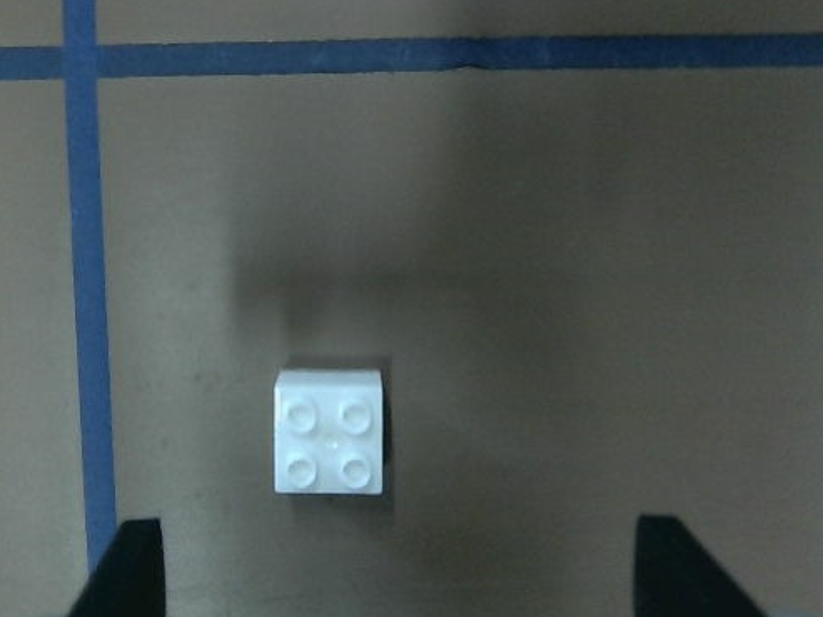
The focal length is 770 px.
The lateral shift required before the jaws line up with the white block is 0.6 inches to the left.
The vertical component of the white block's offset from the gripper axis, in the wrist image, is 0.2 inches up.
The distance between the lens and the white block is 8.6 inches.
